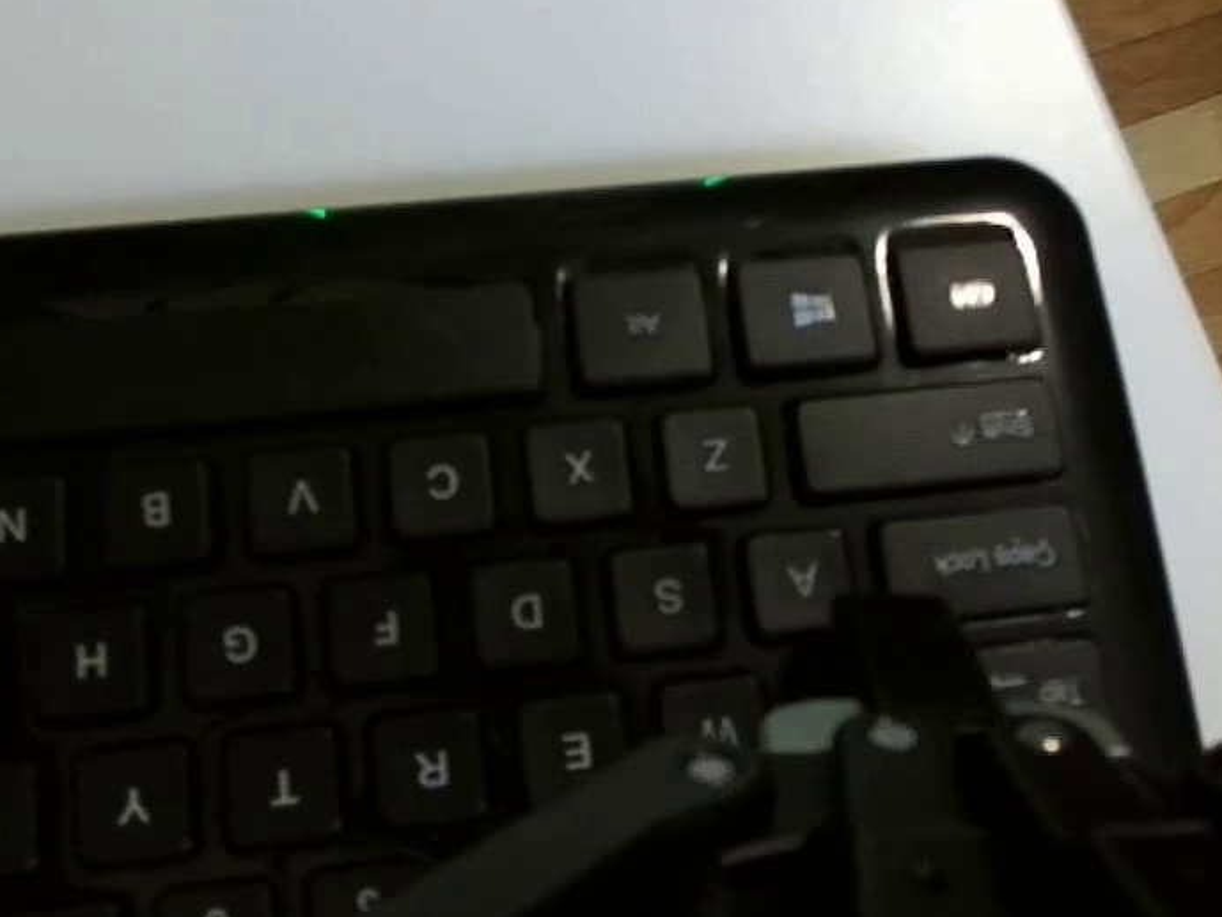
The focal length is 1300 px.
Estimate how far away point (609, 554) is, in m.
0.177
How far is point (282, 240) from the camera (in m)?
0.187
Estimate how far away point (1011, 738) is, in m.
0.128
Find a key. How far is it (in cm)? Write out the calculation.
Pixel: (800, 577)
Edges: (751, 588), (848, 577)
Size in the image = sqrt((848 - 751)^2 + (588 - 577)^2) = 98 px
True size ≈ 1.3 cm
Depth = focal length * true size / size in the image = 1300 * 1.3 / 98 = 17.2 cm
